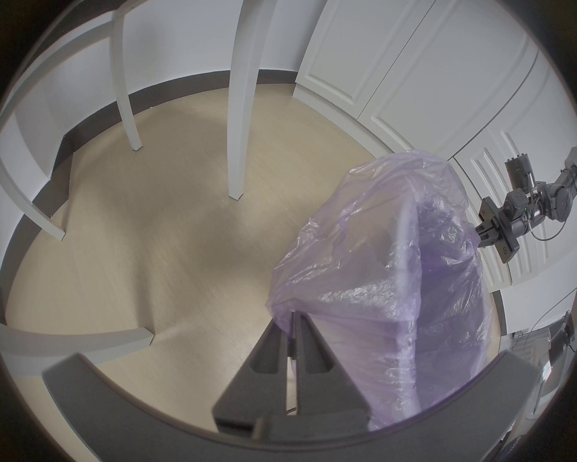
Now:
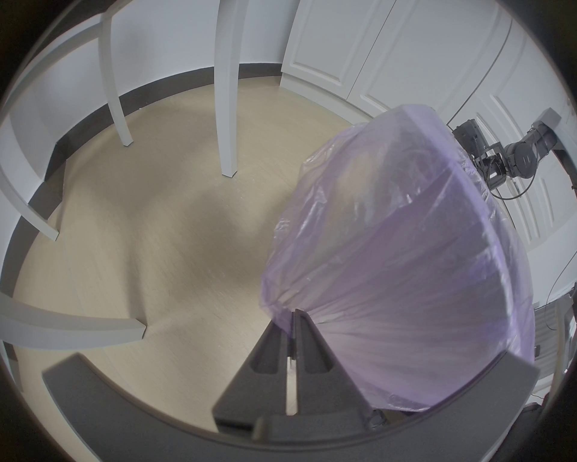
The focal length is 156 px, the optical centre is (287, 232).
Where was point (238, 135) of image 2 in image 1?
[247, 152]
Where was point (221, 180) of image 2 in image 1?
[228, 201]
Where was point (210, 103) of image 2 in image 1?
[222, 111]
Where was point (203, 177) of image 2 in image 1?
[210, 196]
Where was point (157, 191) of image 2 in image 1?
[166, 206]
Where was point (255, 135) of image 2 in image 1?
[264, 153]
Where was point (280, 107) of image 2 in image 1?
[290, 122]
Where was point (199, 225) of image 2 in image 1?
[205, 246]
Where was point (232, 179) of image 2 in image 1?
[238, 201]
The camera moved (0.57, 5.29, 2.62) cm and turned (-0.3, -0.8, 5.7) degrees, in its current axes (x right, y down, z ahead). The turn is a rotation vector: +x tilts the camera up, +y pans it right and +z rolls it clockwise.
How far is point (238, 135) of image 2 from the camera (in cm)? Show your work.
Same point in image 1: (247, 152)
Lens distortion: too large to triangulate
Depth ≈ 38.0 cm
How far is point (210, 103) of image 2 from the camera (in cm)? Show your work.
Same point in image 1: (222, 111)
Lens distortion: too large to triangulate
Depth ≈ 44.6 cm
